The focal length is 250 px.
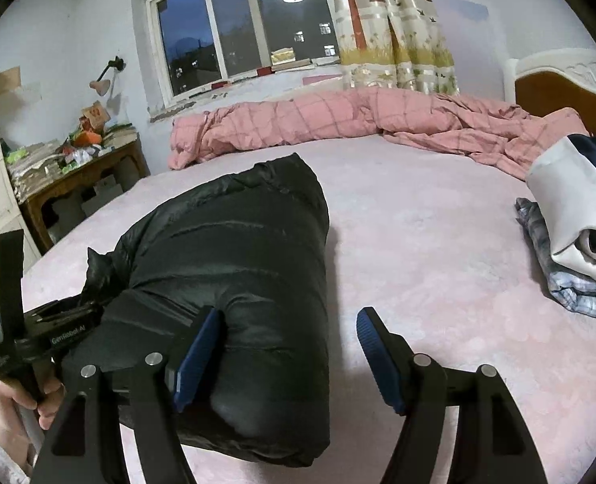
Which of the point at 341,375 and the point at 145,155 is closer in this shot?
the point at 341,375

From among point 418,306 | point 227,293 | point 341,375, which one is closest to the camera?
point 227,293

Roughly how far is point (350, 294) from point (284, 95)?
1180 millimetres

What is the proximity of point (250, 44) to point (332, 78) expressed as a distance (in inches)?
22.63

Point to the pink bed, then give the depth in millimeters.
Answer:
(429,257), 262 millimeters

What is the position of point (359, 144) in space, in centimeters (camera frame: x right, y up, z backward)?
(20.8, 32.8, -77.0)

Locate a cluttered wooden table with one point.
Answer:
(81, 173)

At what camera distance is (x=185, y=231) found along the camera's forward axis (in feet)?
0.511

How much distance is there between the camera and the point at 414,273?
0.805 feet

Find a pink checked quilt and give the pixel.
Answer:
[329, 117]

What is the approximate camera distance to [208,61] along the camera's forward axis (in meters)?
1.177

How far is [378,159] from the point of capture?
1.978 ft

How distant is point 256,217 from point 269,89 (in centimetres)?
123.7

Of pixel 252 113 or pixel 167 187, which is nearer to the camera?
pixel 167 187

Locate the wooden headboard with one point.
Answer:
(561, 89)

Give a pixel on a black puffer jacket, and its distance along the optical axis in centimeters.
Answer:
[241, 265], 13.1 centimeters

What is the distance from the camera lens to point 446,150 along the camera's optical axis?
583mm

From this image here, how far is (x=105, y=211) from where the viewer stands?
69.8cm

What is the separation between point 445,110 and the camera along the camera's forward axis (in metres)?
0.601

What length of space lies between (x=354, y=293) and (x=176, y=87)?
1.770 m

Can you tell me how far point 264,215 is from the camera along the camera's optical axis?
0.536ft

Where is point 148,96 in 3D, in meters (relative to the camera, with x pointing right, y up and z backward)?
(-0.983, 0.985, -1.209)
